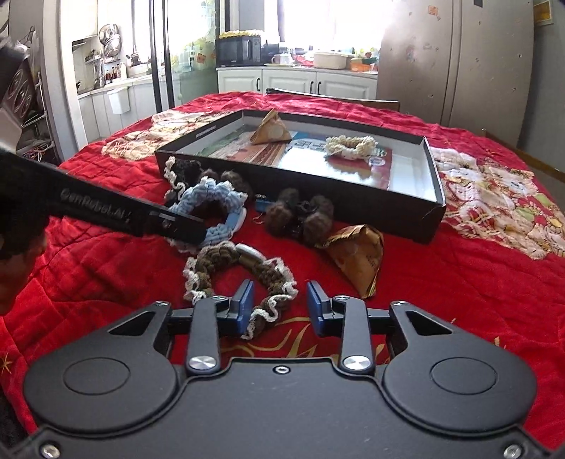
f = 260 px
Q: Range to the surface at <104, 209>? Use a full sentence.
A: The surface at <104, 209> appears at a camera distance of 10.9 centimetres.
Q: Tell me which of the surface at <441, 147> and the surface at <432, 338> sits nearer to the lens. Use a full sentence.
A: Looking at the surface at <441, 147> and the surface at <432, 338>, what sits nearer the lens is the surface at <432, 338>.
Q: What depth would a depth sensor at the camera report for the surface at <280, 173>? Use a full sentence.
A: Along the camera's viewing axis, the surface at <280, 173> is 23.4 centimetres out.
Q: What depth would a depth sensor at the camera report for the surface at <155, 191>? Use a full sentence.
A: Along the camera's viewing axis, the surface at <155, 191> is 28.7 centimetres out.
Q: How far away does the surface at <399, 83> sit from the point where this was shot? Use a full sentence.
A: The surface at <399, 83> lies at roughly 117.9 centimetres from the camera.
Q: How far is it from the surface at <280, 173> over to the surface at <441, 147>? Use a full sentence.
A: The distance separating the surface at <280, 173> and the surface at <441, 147> is roughly 37.1 centimetres.
